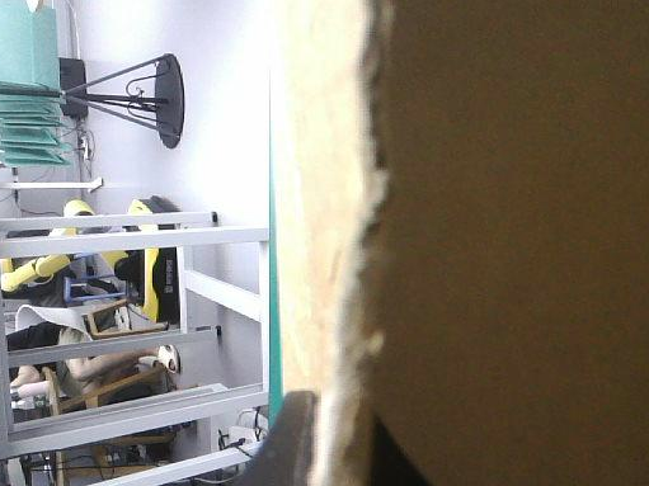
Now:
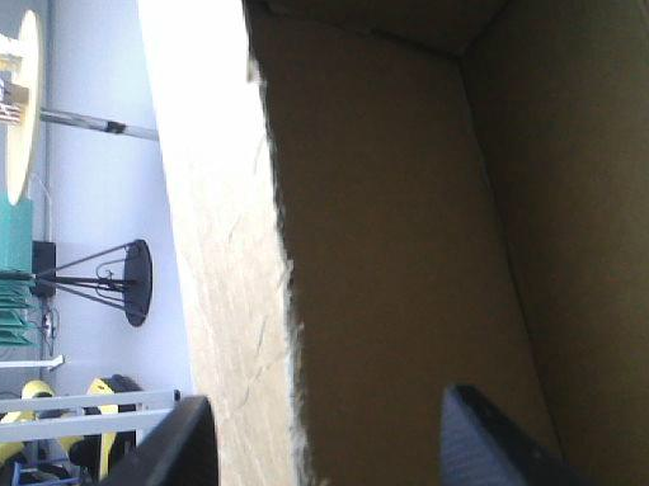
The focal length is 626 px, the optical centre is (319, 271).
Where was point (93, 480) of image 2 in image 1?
[139, 294]
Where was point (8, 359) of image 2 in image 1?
[49, 180]
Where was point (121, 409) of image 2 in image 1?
[161, 227]
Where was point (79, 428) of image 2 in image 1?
[122, 243]
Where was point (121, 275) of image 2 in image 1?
[152, 93]
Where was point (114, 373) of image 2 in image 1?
[153, 195]
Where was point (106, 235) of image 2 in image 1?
[134, 50]
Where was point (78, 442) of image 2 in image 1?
[122, 258]
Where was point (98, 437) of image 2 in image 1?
[141, 252]
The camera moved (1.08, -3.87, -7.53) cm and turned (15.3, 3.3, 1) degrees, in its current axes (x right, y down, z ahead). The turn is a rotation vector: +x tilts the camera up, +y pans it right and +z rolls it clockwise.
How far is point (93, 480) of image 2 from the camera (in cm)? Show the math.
Same point in image 1: (139, 294)
Lens distortion: small
With the camera's turn undone = (139, 294) rotated by (-15.3, -3.3, -1) degrees = (91, 473)
Disparity in y = 473 - 480 = -7 px, too small to triangulate
Depth ≈ 323.4 cm
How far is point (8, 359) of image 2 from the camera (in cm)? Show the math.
Same point in image 1: (49, 180)
Lens distortion: small
With the camera's turn undone = (49, 180) rotated by (-15.3, -3.3, -1) degrees = (5, 353)
Disparity in y = 353 - 359 = -6 px, too small to triangulate
Depth ≈ 441.9 cm
